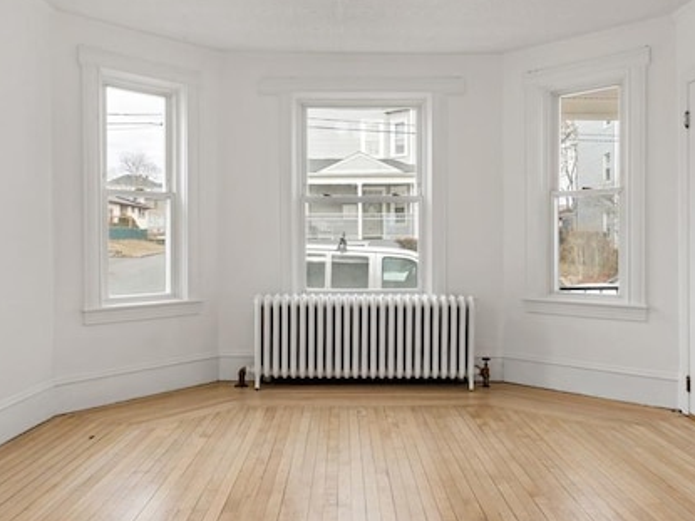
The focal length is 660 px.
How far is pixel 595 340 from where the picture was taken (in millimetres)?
4741

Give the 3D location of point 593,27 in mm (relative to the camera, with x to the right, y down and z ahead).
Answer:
(1717, -1620, 4638)

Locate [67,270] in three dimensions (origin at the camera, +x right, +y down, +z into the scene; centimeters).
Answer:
(-183, 7, 435)

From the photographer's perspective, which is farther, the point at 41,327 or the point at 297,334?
the point at 297,334

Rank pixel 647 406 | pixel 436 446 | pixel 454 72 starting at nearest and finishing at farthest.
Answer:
1. pixel 436 446
2. pixel 647 406
3. pixel 454 72

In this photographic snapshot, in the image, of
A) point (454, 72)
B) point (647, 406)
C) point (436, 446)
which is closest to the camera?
point (436, 446)

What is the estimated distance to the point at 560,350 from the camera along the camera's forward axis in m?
4.94

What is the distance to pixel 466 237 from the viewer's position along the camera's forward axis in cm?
525

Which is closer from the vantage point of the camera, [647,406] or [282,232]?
[647,406]

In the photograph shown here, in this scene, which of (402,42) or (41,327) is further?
(402,42)

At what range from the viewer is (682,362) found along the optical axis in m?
4.24

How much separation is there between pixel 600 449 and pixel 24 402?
3.28 metres

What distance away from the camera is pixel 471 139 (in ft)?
17.2

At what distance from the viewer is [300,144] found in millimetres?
5338

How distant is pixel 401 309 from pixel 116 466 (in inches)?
93.5

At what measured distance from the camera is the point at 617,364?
4.62m

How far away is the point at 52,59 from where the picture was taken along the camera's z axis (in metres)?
4.31

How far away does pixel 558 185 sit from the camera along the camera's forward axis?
505 cm

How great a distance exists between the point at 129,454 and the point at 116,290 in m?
1.60

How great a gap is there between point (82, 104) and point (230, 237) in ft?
4.67

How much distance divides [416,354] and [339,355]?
58cm

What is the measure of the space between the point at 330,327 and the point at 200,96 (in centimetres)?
203

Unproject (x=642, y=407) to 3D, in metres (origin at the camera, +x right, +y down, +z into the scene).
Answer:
(1.97, 0.99, 4.37)
